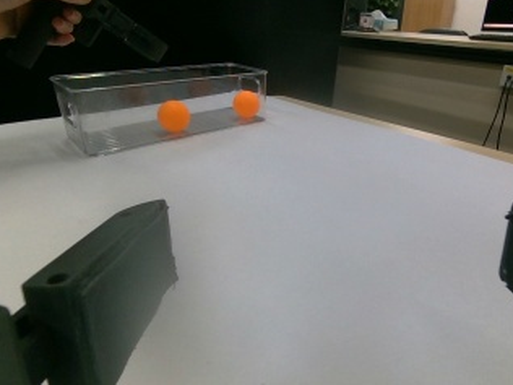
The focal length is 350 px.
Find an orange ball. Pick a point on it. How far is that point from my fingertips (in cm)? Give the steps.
Where the fingertips would meet: at (330, 210), depth ≈ 11.2 cm
Orange ball: at (172, 111), depth ≈ 42.5 cm
Forward = object depth − fingertip depth = 42.5 − 11.2 = 31.3 cm
Right of the fingertips ≈ -16.6 cm
Down from the fingertips ≈ -10.1 cm
Total distance = √(forward² + right² + down²) = √(31.3² + (-16.6)² + (-10.1)²) = 36.8 cm
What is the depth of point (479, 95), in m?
1.44
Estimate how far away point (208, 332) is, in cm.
18.4
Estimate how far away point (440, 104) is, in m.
1.56
